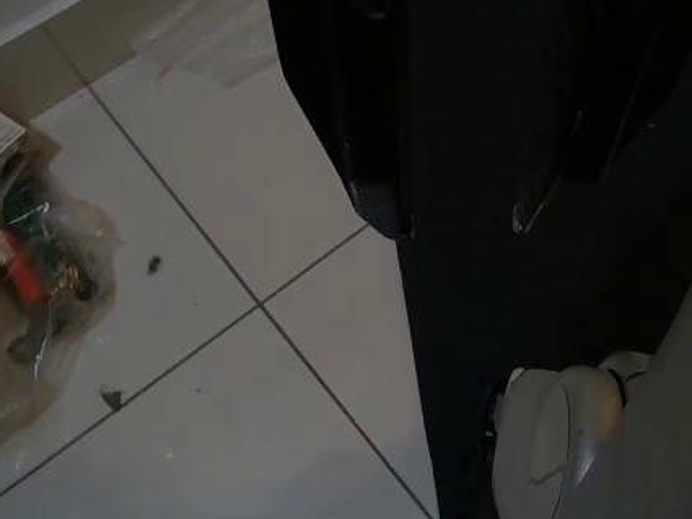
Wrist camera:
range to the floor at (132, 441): 61 cm
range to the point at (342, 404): 61 cm
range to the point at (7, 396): 63 cm
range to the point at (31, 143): 76 cm
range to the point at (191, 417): 62 cm
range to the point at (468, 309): 63 cm
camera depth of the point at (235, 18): 81 cm
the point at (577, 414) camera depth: 24 cm
